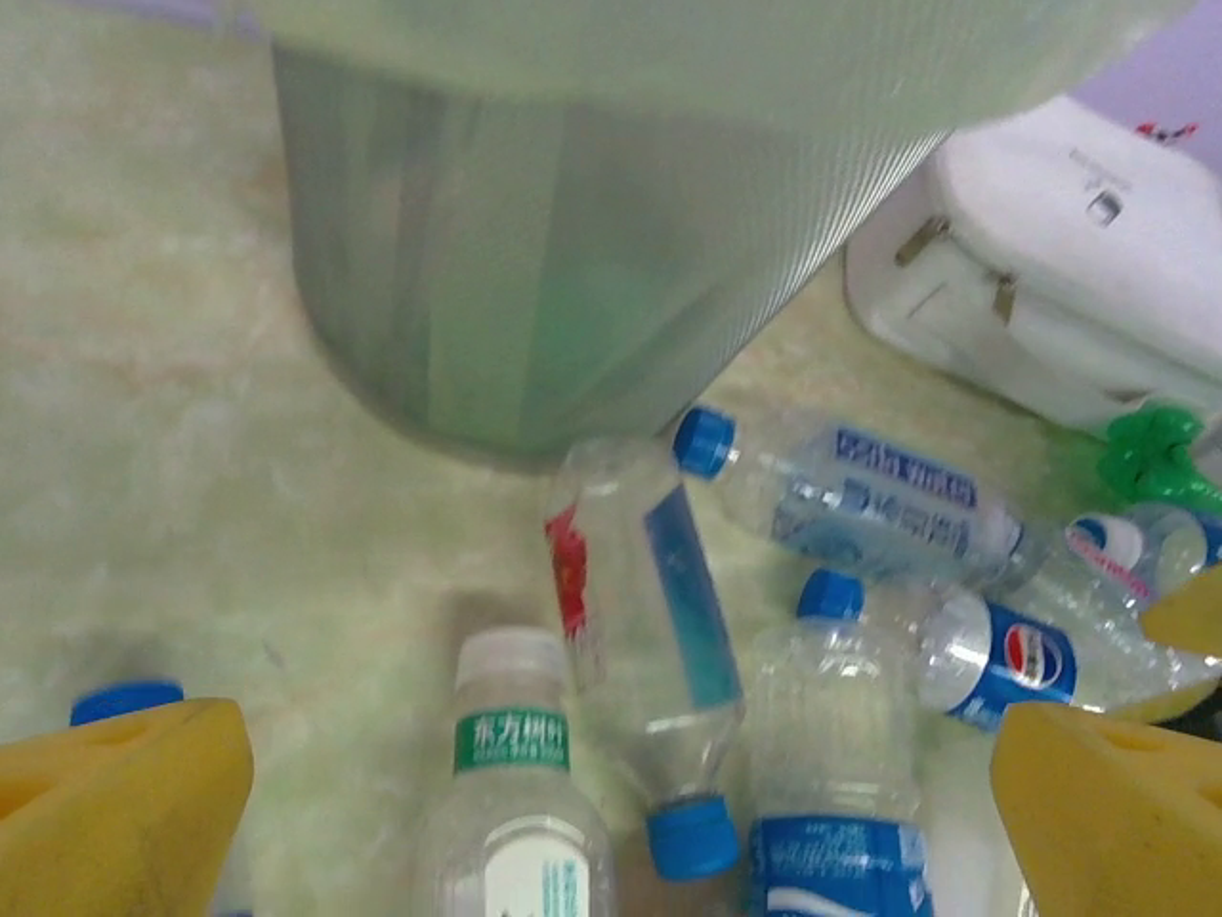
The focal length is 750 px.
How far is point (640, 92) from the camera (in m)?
0.149
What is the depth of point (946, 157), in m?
0.422
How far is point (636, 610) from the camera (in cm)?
28.1
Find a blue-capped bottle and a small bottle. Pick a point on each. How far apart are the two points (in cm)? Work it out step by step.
Blue-capped bottle: at (652, 654), depth ≈ 27.3 cm
Small bottle: at (837, 845), depth ≈ 25.1 cm
Gap across the image ≈ 8.5 cm
Depth gap = 27.3 − 25.1 = 2.2 cm
Total distance = √(gap across the image² + depth gap²) = √(8.5² + 2.2²) = 8.8 cm
